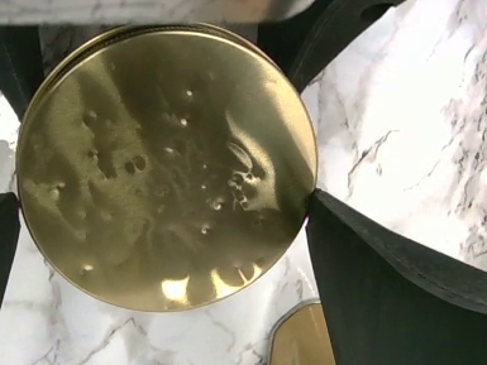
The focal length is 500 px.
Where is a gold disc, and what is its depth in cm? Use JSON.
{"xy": [166, 157], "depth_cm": 13.1}
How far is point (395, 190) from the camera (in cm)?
21.2
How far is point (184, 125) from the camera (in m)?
0.13
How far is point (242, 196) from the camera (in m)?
0.14
